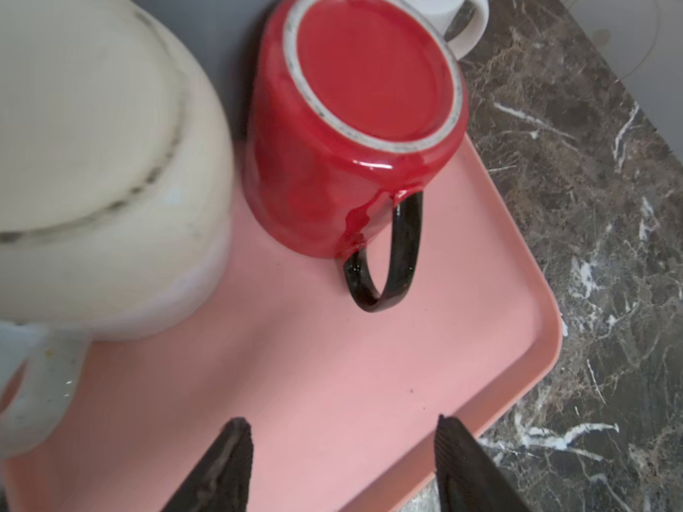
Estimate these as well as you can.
The gripper should point straight at the red mug @ (355, 120). How far must it move in each in-plane direction? I need it in cm. Answer in JSON. Use signs: + is right and down.
Answer: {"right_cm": 0.5, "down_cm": -7.3}
From the wrist camera view, how far is the pink tray @ (336, 389) from the fingertips? I need it in cm. Answer in JSON.
Answer: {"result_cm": 7.5}
Distance from the jaw tips to the red mug @ (355, 120) along the approach axis? I need it in cm. Answer in JSON.
Answer: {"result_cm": 5.5}
